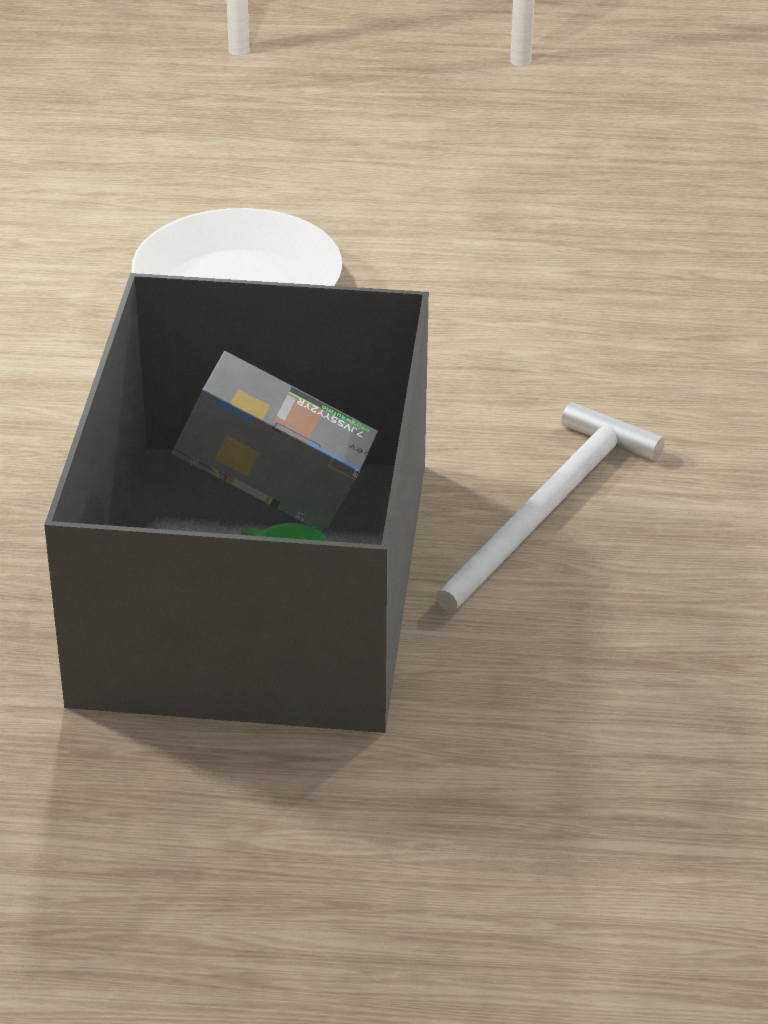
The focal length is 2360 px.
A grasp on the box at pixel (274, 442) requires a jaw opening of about eleven centimetres.
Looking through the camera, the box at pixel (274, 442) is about two hundred twenty-one centimetres away.
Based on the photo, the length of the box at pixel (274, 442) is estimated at sixteen centimetres.
